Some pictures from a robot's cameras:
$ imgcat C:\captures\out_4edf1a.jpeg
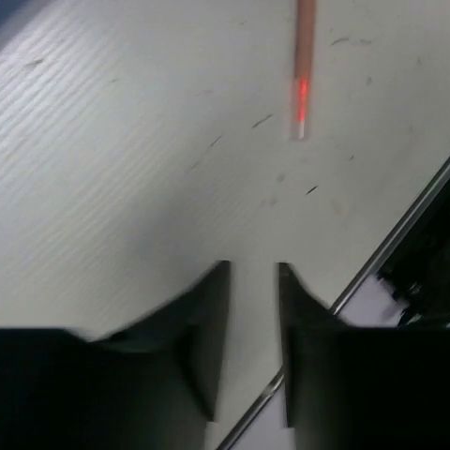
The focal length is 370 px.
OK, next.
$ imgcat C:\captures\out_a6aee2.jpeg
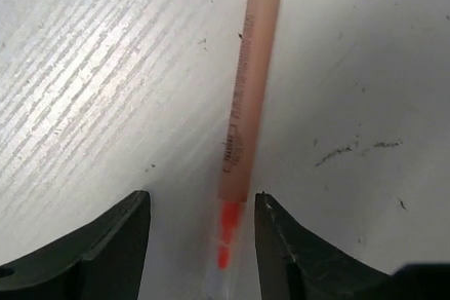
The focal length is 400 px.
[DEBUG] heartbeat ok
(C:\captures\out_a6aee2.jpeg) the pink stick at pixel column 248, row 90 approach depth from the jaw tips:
3.1 centimeters.
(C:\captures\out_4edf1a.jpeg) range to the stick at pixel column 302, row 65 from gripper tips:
15.2 centimeters.
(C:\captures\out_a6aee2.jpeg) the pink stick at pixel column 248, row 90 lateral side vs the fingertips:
Right.
